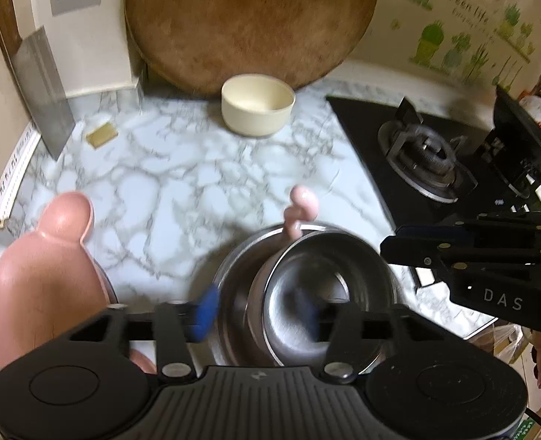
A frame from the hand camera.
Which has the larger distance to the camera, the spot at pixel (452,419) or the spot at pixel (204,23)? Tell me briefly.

I'd go with the spot at pixel (204,23).

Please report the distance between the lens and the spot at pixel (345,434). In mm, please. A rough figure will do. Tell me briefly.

39 millimeters.

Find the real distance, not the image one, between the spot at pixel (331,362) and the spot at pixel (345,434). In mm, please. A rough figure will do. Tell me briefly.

About 24 millimeters.

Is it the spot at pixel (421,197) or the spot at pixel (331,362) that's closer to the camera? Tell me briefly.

The spot at pixel (331,362) is nearer.

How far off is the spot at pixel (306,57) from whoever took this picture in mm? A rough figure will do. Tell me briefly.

417 millimeters, roughly.

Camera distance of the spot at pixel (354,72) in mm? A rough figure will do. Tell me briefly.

That's 586 millimeters.

